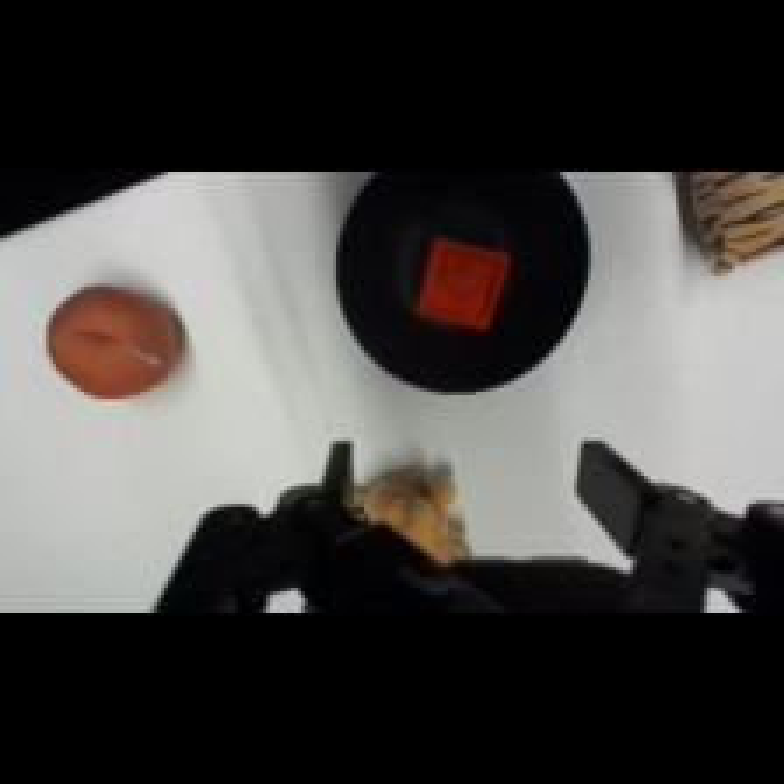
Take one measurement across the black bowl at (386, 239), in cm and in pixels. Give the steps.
True size ≈ 17.6 cm
Opposite edges: (341, 283), (586, 283)
Size in the image = 586 − 341 = 245 px
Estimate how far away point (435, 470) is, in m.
0.41
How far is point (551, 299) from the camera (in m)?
0.32
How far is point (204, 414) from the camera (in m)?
0.41
